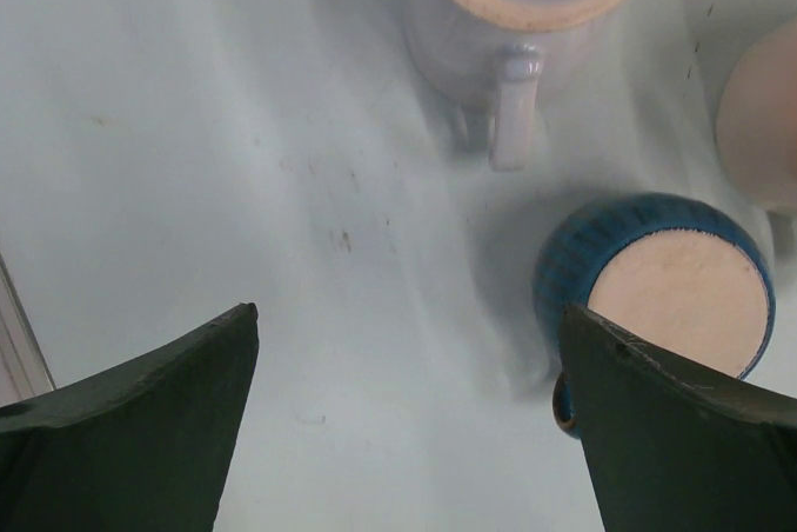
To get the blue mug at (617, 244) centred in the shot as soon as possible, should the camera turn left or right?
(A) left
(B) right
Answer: (B)
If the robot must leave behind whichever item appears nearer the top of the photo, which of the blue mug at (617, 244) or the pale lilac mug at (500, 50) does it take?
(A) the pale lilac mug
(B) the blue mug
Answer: (B)
